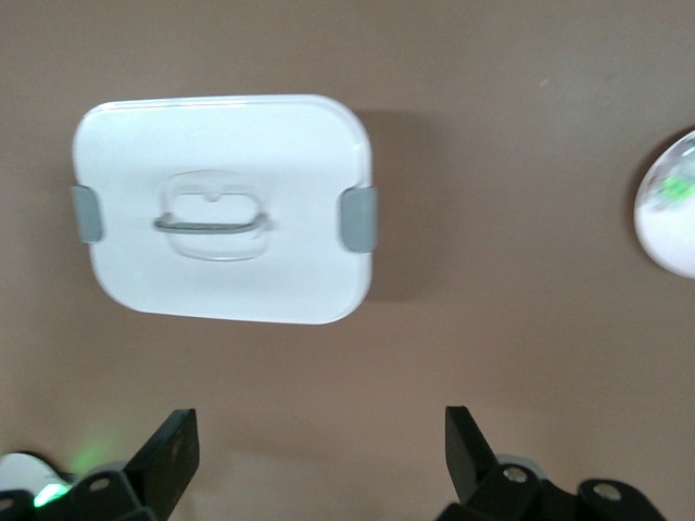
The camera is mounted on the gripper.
- more distant of the spot at (468, 441) / the spot at (329, 371): The spot at (329, 371)
- farther one between the spot at (303, 30) and the spot at (96, 151): The spot at (303, 30)
- less depth (the spot at (345, 18) vs the spot at (466, 424)): The spot at (466, 424)
